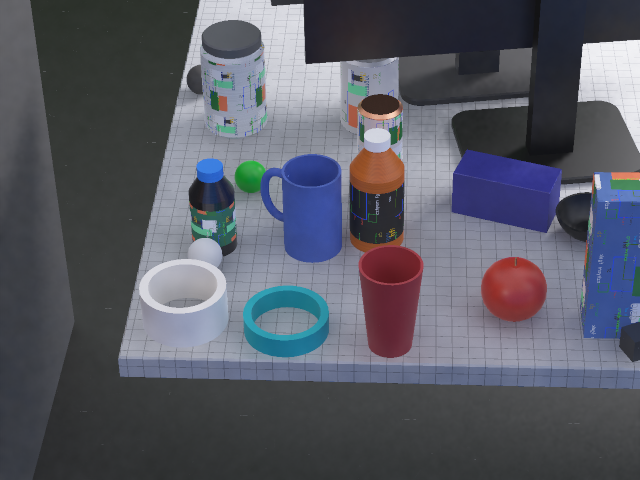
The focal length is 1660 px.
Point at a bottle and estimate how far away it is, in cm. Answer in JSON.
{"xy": [376, 193], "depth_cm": 187.8}
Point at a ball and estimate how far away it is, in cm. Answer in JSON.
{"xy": [205, 251], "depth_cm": 188.2}
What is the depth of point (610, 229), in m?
1.71
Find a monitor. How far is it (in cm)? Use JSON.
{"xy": [491, 30], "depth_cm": 198.4}
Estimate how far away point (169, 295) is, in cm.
186.3
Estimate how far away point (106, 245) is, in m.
3.01
